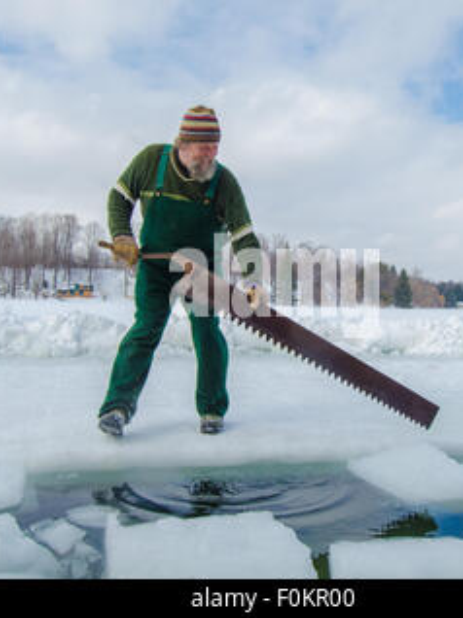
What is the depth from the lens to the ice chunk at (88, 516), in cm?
199.0
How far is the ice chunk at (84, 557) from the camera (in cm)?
164.9
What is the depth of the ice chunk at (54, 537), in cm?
181.6
